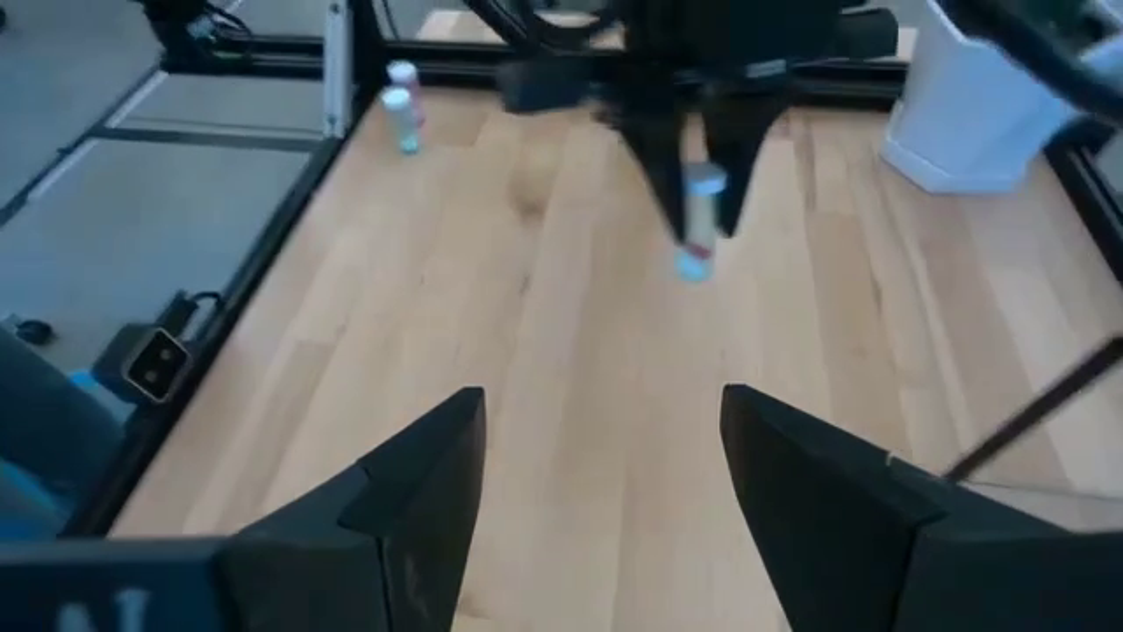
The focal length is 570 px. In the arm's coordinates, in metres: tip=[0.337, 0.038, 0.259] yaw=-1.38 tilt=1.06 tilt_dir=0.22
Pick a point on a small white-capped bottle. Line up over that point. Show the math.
Small white-capped bottle: pixel (704, 174)
Spot straight below the gripper: below the image
Gap right in the image ≈ 0.057 m
Gap up in the image ≈ 0.179 m
Image right, in the arm's axes = (cos(yaw), sin(yaw)) = (cos(-1.38), sin(-1.38)) = (0.190, -0.982)
Image up, in the arm's axes = (-sin(yaw), cos(yaw)) = (0.982, 0.190)
Move = gap right · image right + gap up · image up = 0.057 · (0.190, -0.982) + 0.179 · (0.982, 0.190) = (0.187, -0.022) m
New position = tip + move = (0.337, 0.038) + (0.187, -0.022) = (0.524, 0.016) m
Length of the move = √(0.187² + (-0.022)²) = 0.188 m
Already lined up (within 0.02 m)? 0.188 ≥ 0.02, so no
